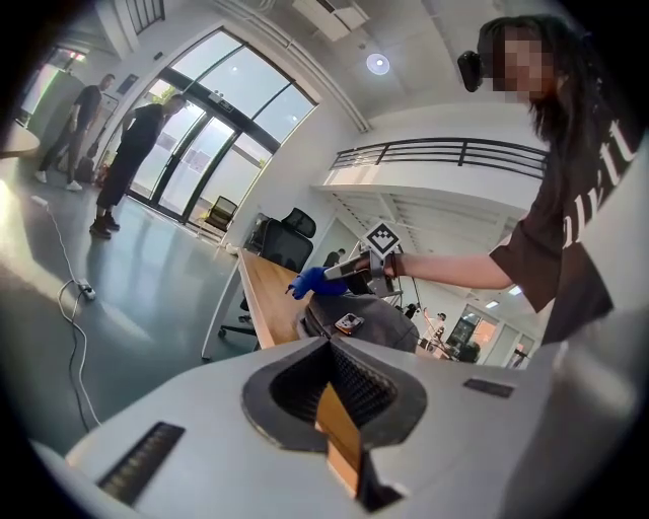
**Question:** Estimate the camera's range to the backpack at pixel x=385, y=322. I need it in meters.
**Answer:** Roughly 0.36 meters.

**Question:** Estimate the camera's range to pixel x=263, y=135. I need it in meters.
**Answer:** Roughly 2.86 meters.

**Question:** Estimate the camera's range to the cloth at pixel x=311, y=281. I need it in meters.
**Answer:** Roughly 0.36 meters.

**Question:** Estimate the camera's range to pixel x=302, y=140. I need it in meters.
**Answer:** Roughly 3.21 meters.

